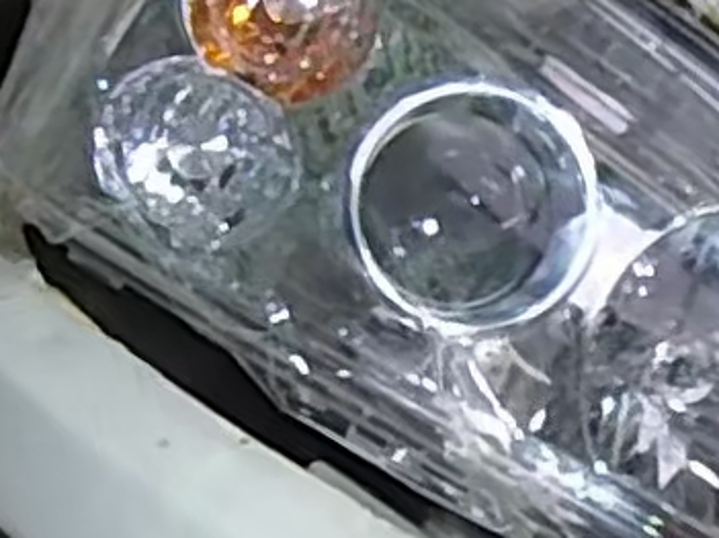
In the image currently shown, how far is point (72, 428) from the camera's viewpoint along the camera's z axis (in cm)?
45.1

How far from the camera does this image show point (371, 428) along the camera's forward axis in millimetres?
438

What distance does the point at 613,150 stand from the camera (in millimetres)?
461

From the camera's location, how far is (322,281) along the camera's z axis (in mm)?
442

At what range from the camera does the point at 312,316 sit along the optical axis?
0.438 meters

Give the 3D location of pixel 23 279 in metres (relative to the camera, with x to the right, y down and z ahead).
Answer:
(-0.127, 0.004, 0.495)

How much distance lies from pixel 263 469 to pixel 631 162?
165mm

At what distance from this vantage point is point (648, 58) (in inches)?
18.01

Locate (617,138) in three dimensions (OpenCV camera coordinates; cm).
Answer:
(8.9, -4.6, 46.1)

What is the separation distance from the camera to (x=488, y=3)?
44.5cm

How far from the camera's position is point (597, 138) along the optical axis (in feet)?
1.511

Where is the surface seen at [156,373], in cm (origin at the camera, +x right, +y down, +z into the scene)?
(-7.2, 3.7, 46.8)

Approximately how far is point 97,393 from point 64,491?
0.115 ft

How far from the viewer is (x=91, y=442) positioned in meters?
0.449
